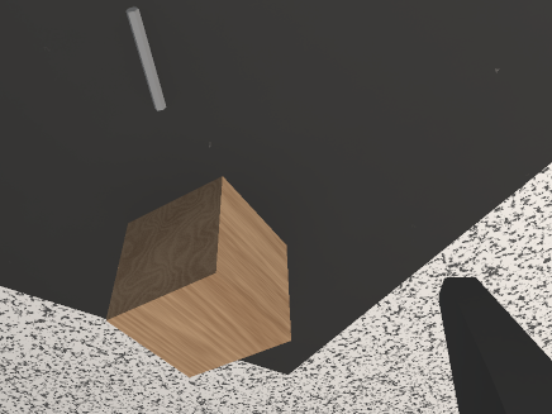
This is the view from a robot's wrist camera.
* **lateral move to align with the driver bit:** Left: 3 cm
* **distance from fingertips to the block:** 10 cm
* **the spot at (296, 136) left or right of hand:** Right
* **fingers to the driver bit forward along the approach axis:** 11 cm
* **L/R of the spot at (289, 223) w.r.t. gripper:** Right
